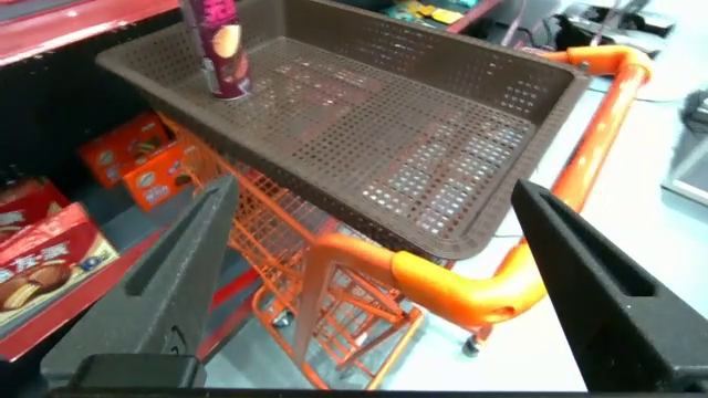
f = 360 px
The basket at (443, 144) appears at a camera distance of 46 cm.
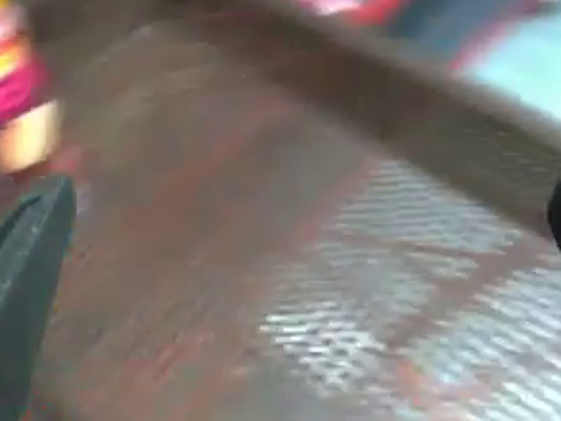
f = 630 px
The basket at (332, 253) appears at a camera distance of 45 cm.
